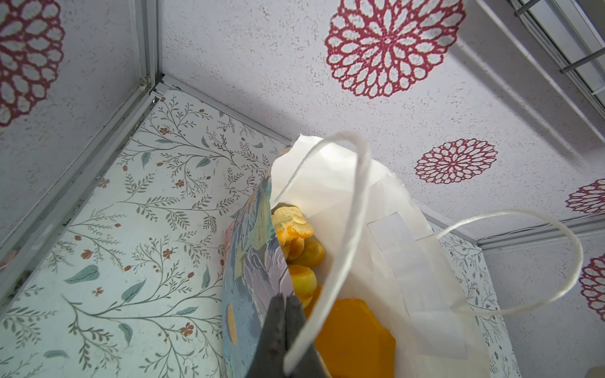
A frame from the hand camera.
how far the bag at [406, 259] from gripper fingers
Report lengths in centimeters. Just the number. 17.8
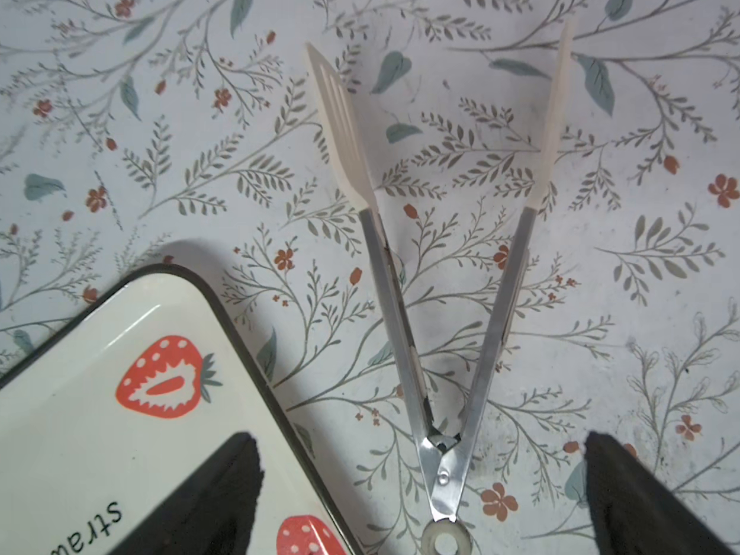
how far the cream strawberry tray at [125, 473] from gripper fingers
Report lengths in centimeters. Just the number. 25.1
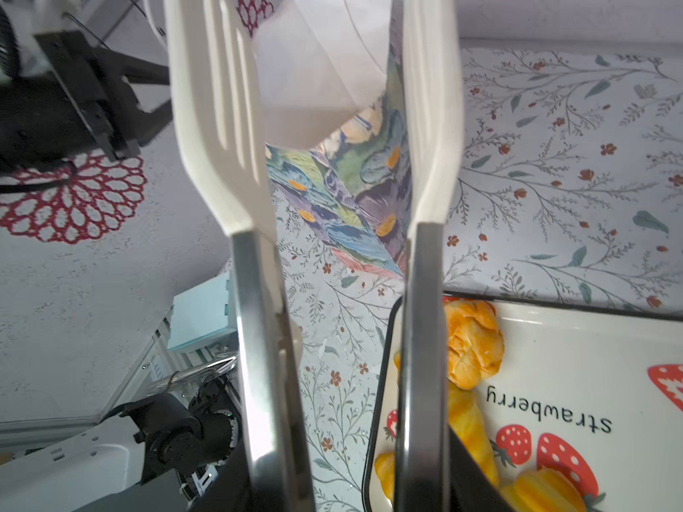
how far the tray at [632, 403] from gripper fingers
Report lengths in centimeters. Just the number. 33.0
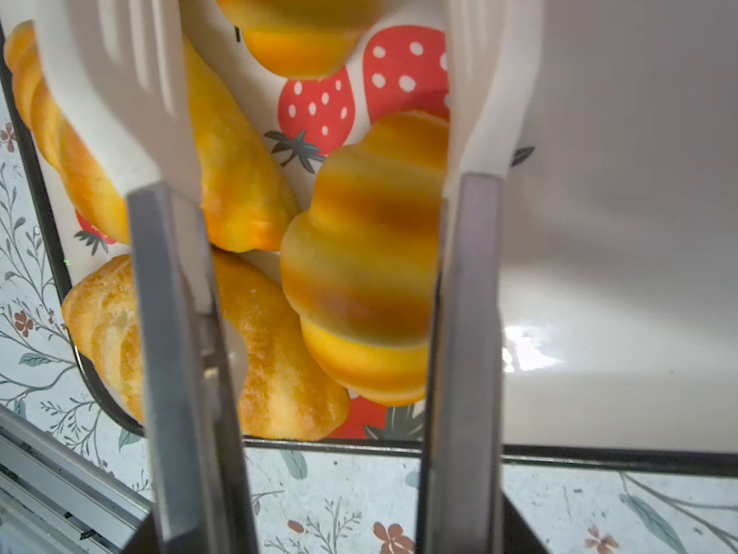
how far the tray at [708, 329] from gripper fingers
Report lengths in centimeters. Just the number. 12.1
